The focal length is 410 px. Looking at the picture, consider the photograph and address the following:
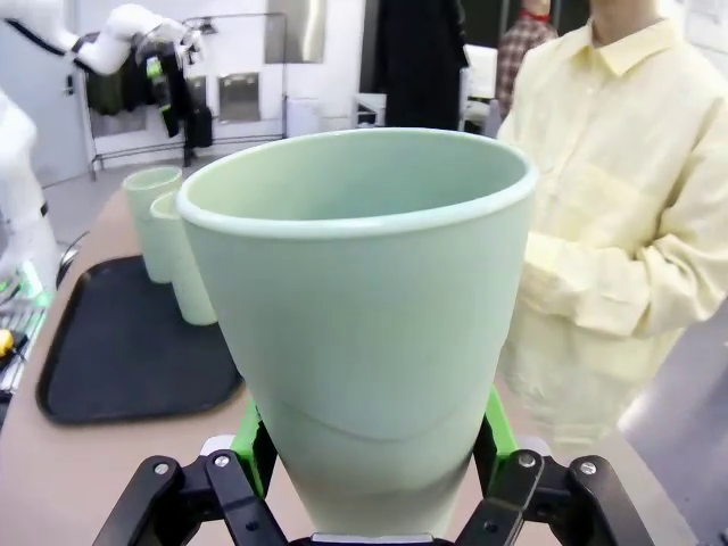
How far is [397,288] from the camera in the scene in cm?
6.4

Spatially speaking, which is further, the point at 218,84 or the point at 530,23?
the point at 218,84

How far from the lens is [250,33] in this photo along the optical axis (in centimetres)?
332.4

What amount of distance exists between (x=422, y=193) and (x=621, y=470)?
1.59 metres

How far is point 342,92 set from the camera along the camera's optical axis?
3.98 m

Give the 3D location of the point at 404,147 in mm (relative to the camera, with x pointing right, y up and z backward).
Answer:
(11, 40, -115)

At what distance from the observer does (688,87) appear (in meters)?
0.35

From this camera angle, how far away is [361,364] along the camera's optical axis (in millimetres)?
73

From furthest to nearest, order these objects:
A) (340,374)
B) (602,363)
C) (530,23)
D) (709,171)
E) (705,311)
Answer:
(530,23) → (602,363) → (705,311) → (709,171) → (340,374)

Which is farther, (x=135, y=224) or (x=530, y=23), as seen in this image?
(x=530, y=23)

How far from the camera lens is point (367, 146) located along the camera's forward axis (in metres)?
0.12

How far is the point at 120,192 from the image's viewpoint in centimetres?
86.6

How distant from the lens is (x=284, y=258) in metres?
0.06

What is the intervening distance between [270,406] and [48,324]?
573mm

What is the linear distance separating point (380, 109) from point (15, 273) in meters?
2.77

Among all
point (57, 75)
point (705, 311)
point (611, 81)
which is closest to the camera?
point (705, 311)

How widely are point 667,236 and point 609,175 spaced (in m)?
0.11

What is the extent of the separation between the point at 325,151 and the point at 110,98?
4.07 meters

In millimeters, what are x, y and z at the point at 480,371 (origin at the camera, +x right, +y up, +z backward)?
(25, -19, -88)

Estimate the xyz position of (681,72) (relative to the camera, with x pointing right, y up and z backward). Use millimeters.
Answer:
(393, 267, -354)

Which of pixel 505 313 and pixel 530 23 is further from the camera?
pixel 530 23

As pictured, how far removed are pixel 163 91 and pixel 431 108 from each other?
1.64m

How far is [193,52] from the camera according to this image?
0.74 metres
